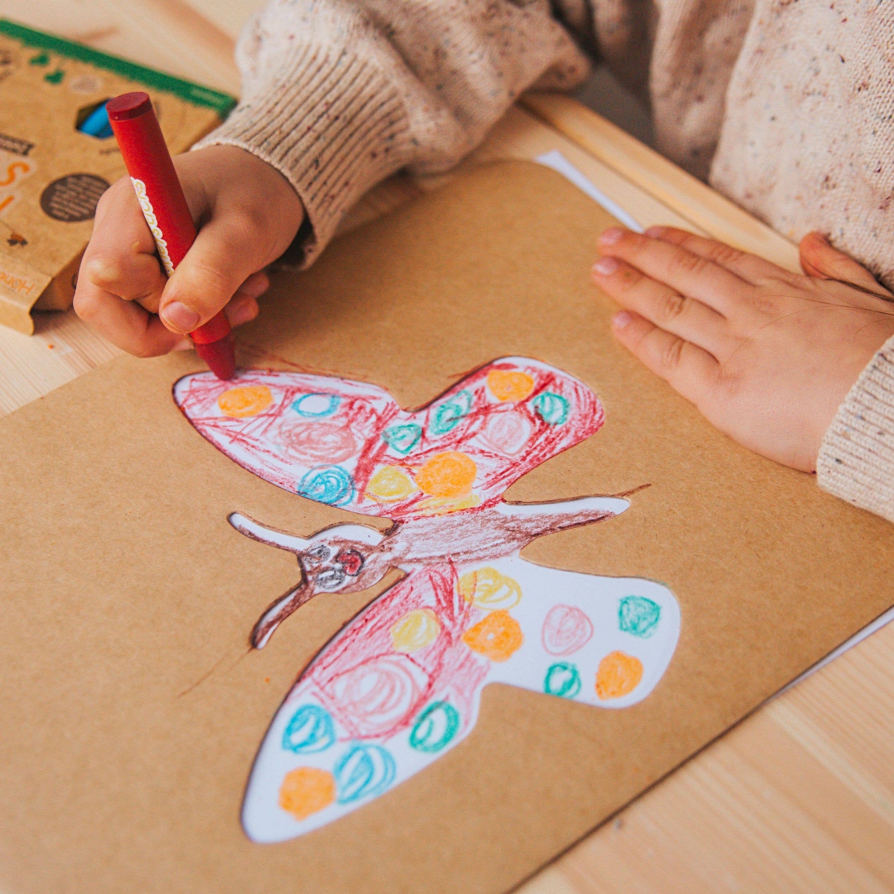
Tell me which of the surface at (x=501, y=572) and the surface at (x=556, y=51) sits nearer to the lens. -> the surface at (x=501, y=572)
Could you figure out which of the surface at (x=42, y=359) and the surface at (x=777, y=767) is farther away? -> the surface at (x=42, y=359)
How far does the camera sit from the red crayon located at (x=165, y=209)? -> 34.3 cm
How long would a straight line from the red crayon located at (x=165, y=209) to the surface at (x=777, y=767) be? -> 24.6 cm
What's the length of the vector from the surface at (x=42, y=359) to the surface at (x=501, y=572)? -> 18.0 cm
